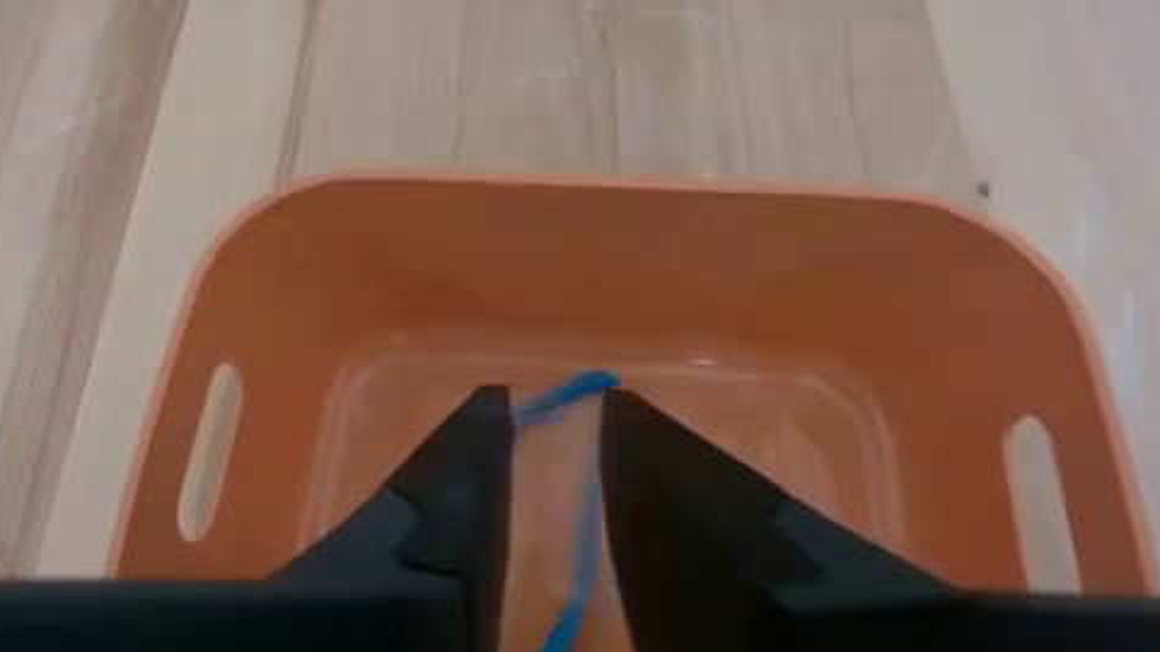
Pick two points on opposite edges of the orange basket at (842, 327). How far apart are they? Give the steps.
Actual size ≈ 15.5 cm
Edge pixels: (163, 375), (1105, 390)
Size in pixels = √((1105 − 163)² + (390 − 375)²) = 942 px
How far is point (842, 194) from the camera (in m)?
0.140
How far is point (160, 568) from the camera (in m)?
0.131
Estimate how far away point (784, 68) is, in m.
0.227
